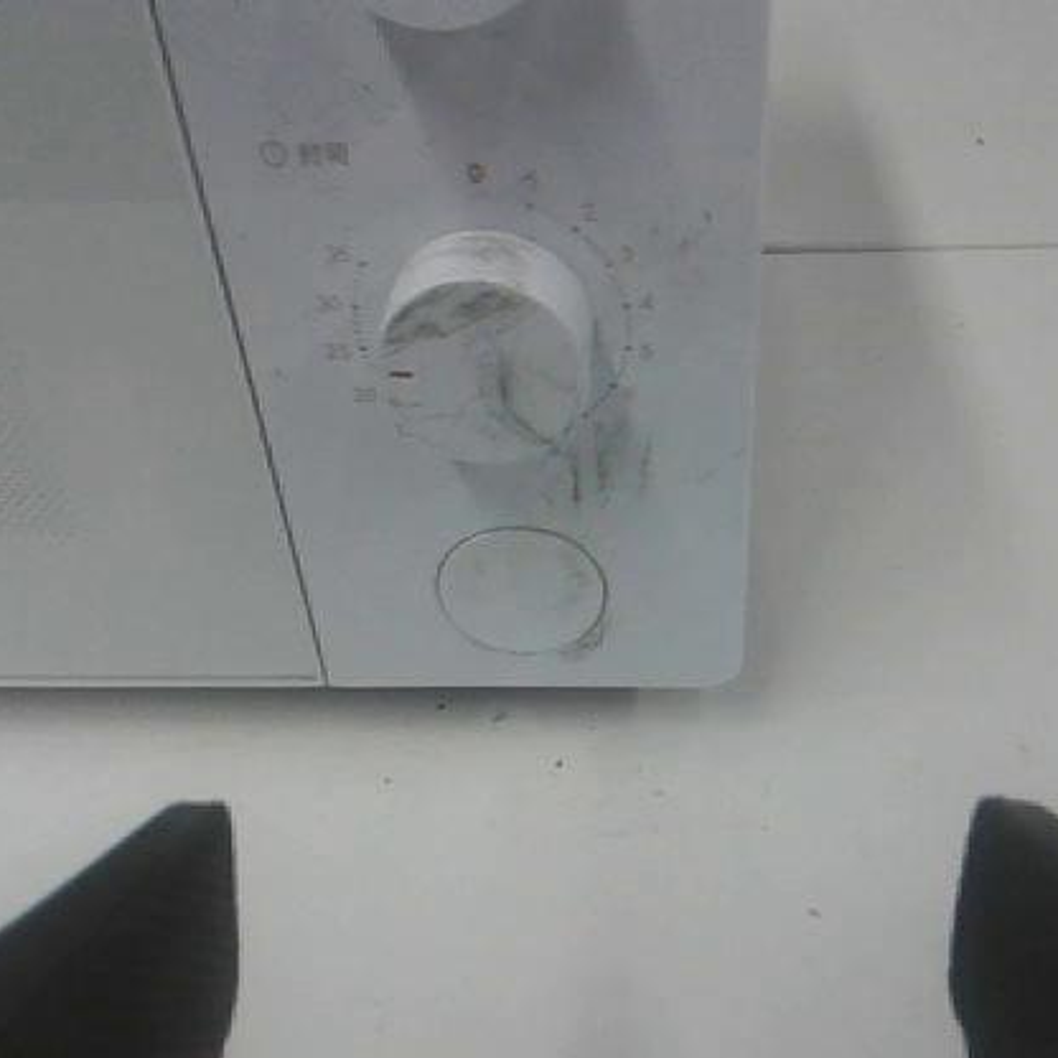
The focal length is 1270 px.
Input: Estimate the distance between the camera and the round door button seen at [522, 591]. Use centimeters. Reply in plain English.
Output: I'd estimate 26.4 centimeters.
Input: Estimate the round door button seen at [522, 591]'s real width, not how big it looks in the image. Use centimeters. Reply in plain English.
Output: Something like 3.6 centimeters.
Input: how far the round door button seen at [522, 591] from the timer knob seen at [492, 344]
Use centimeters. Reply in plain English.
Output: They're about 7.0 centimeters apart.
